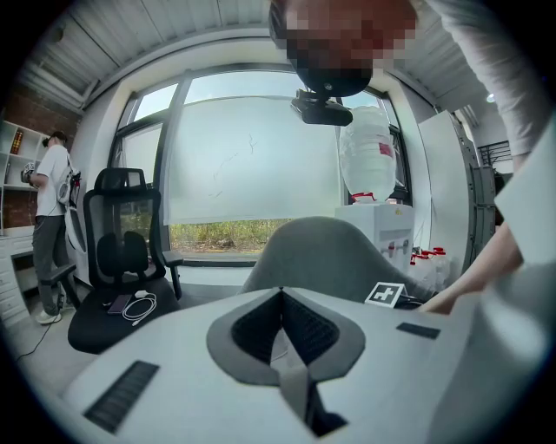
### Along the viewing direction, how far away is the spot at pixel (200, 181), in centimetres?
100.4 cm

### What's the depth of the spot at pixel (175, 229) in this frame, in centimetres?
103.8 cm

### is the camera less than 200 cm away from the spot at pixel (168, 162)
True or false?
True

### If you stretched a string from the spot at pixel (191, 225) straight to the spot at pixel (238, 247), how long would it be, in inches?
18.7 in

